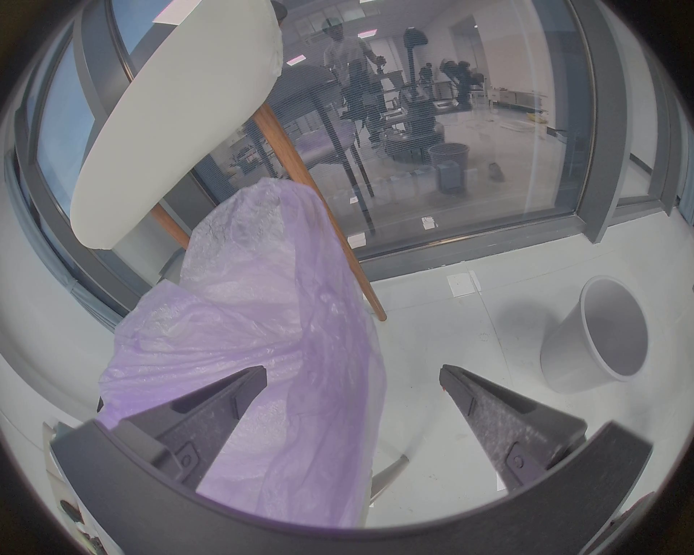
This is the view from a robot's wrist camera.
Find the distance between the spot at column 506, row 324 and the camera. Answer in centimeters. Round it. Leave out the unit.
45

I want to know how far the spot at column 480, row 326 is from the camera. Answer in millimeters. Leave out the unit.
483

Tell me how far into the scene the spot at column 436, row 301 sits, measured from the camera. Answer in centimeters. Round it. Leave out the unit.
59

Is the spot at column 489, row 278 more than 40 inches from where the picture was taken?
no

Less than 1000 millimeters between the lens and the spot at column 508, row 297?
yes

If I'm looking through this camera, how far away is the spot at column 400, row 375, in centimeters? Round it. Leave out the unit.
49

